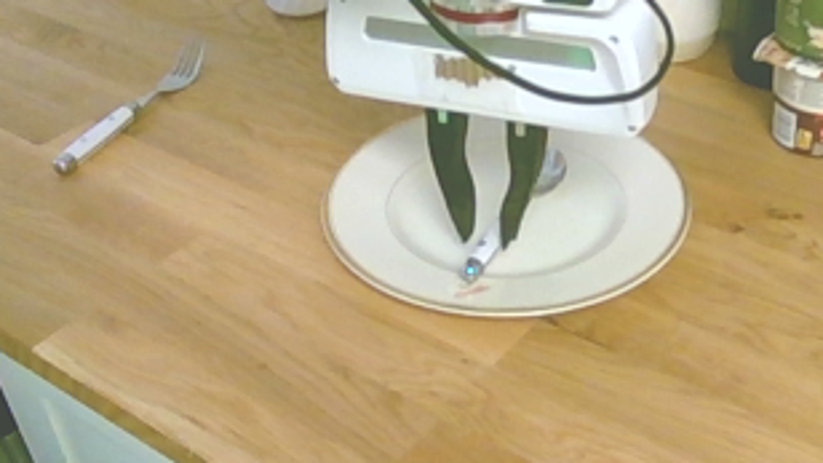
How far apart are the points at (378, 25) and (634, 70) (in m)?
0.156
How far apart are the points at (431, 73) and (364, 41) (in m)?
0.044
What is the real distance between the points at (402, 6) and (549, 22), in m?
0.091
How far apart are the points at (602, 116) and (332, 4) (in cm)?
17.1
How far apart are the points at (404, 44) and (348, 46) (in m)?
0.038
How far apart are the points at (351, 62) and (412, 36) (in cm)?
4.6
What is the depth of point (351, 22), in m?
0.616
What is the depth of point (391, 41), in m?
0.614
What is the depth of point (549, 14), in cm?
55.9
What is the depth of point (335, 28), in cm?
62.2
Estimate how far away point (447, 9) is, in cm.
57.6
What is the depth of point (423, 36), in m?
0.608
